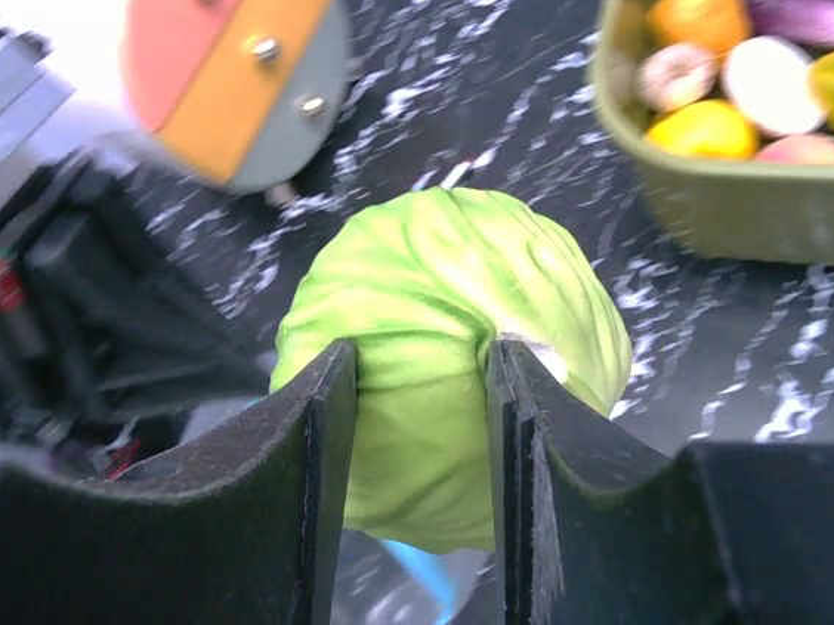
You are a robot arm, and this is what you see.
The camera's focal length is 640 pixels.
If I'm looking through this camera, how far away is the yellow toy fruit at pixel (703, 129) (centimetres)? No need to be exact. 42
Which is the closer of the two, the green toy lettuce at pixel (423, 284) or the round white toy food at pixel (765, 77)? green toy lettuce
